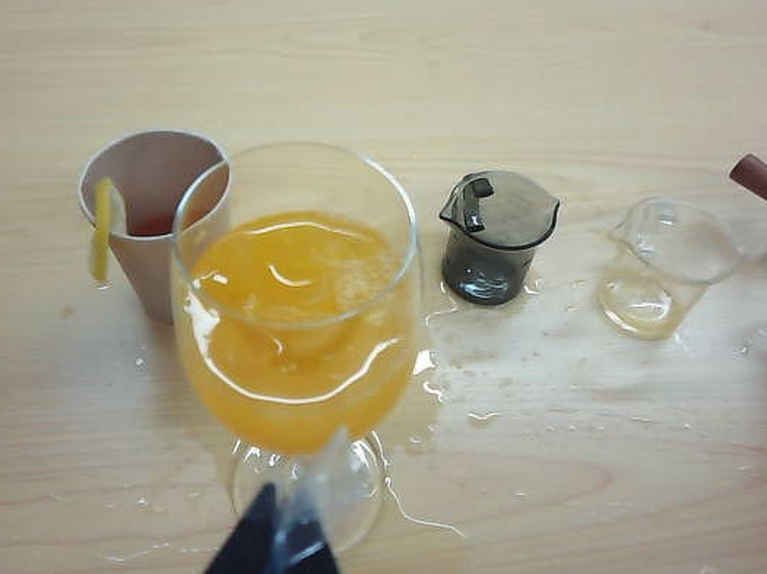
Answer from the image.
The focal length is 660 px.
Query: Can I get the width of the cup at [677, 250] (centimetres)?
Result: 7
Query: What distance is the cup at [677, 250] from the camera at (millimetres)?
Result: 430
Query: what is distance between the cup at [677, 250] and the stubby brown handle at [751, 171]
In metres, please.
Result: 0.06
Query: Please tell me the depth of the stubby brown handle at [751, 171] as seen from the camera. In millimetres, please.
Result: 416
